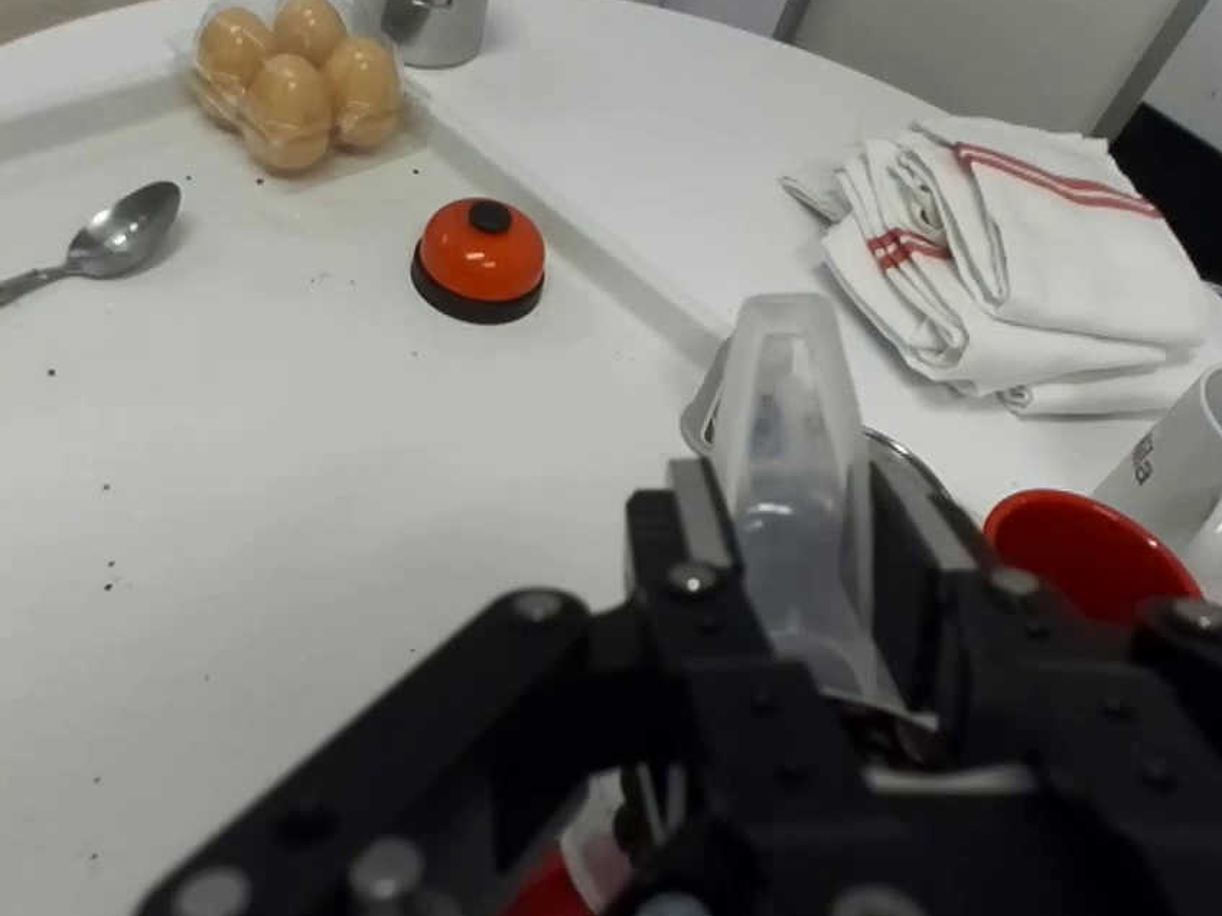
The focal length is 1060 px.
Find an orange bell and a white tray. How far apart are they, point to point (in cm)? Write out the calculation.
Orange bell: at (484, 257), depth ≈ 52.3 cm
White tray: at (243, 476), depth ≈ 45.2 cm
Offset across the image ≈ 14.2 cm
Depth offset = 52.3 − 45.2 = 7.1 cm
Total distance = √(offset across the image² + depth offset²) = √(14.2² + 7.1²) = 15.9 cm
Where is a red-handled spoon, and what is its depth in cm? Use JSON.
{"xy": [120, 231], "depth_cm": 50.2}
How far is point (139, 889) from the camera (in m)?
0.34
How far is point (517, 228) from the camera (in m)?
0.54
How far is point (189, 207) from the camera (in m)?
0.55
